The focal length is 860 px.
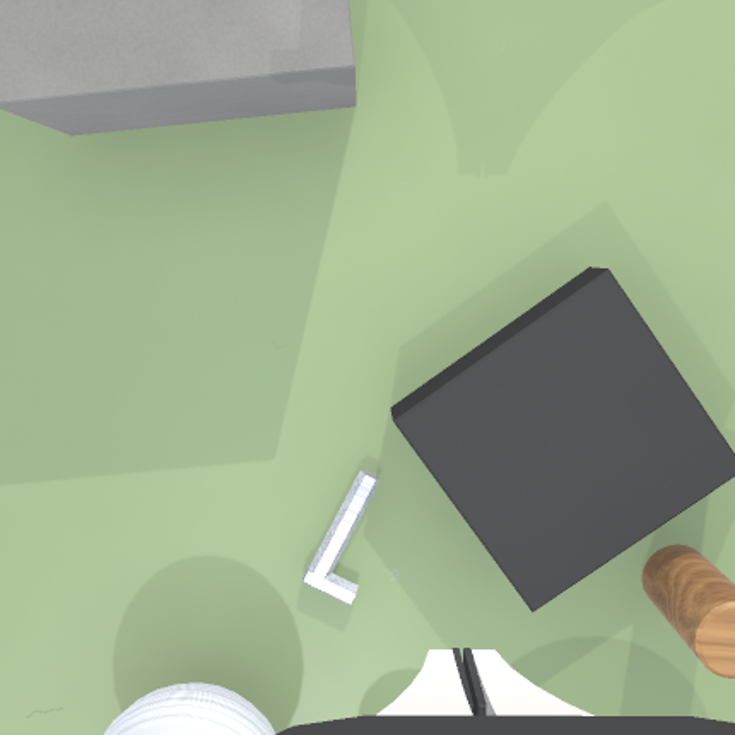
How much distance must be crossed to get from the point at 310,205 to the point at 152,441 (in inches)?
3.32

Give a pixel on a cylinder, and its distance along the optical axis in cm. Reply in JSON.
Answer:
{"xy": [710, 612], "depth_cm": 22.1}

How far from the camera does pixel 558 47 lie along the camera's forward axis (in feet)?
0.796

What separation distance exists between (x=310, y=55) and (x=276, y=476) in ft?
0.408

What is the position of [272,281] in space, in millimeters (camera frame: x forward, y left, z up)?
(251, 28, 25)

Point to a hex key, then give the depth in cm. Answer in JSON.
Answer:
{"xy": [339, 540], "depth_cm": 25.6}

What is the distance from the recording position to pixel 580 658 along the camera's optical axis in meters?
0.268

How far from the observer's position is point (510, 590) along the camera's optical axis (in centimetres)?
26.5

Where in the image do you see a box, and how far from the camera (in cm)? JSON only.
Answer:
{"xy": [566, 436], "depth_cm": 23.6}

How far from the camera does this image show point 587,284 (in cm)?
23.1

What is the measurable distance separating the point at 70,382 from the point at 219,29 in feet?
0.385

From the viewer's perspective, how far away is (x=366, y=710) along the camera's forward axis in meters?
0.270

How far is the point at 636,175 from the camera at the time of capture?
24.8 cm

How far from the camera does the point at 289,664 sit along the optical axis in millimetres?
268

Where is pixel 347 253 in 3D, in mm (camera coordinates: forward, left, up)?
(250, 6, 33)

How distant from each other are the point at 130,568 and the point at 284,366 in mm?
78

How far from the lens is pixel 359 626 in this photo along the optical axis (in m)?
0.266
